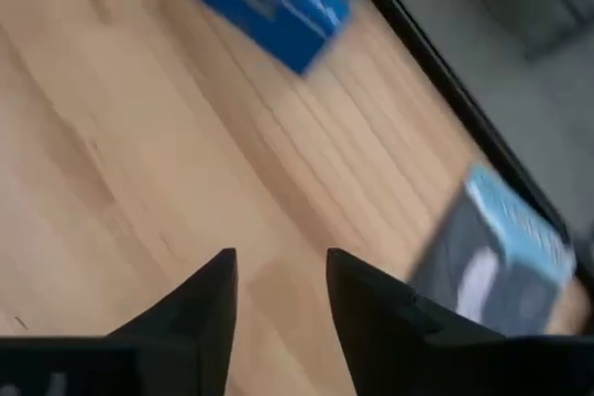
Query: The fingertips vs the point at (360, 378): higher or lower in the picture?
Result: higher
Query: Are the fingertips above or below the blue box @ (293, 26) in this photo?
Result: below
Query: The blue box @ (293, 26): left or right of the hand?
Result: right
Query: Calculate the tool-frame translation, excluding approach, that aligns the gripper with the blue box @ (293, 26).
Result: right: 25 mm, up: 90 mm
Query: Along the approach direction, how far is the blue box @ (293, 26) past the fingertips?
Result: 259 mm
